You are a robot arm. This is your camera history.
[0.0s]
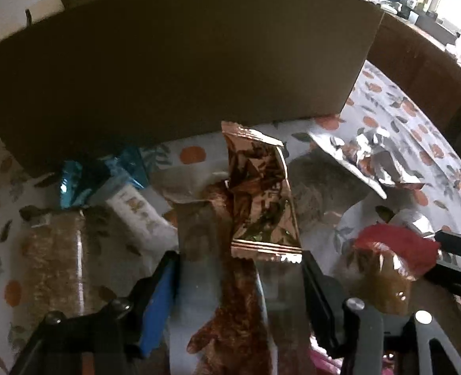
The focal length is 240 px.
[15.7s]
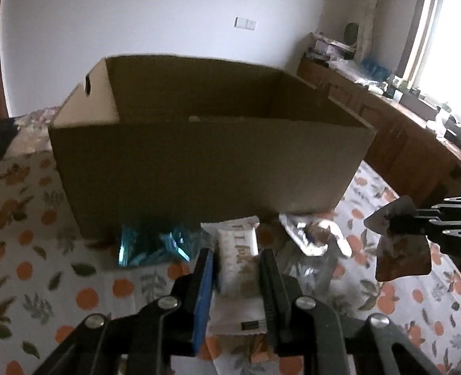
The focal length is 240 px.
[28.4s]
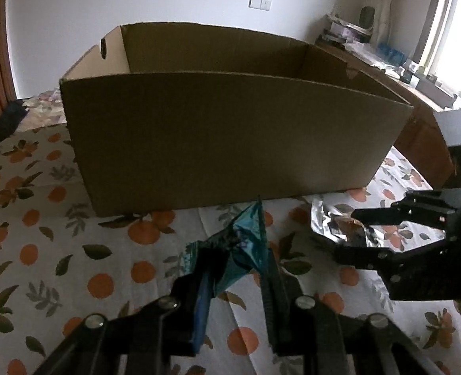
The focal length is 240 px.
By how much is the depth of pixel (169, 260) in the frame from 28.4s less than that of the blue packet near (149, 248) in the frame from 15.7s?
3.2 centimetres
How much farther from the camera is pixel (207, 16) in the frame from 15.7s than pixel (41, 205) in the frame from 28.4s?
131.7 centimetres
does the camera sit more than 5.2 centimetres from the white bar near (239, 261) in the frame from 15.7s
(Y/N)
Y
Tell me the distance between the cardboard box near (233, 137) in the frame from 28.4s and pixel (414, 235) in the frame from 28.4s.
25.2 centimetres
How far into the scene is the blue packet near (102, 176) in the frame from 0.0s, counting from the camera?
15.9 centimetres
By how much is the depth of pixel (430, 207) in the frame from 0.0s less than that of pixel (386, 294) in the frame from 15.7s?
3.8 centimetres
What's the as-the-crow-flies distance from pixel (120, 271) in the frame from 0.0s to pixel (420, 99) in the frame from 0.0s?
151.9 centimetres
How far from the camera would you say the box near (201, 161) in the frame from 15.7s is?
18.8 centimetres
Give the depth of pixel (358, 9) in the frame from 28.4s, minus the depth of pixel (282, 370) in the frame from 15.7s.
143.9 centimetres
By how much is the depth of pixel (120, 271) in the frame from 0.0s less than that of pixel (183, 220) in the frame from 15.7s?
9.7 centimetres
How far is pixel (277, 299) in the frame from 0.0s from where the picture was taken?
9.0 centimetres
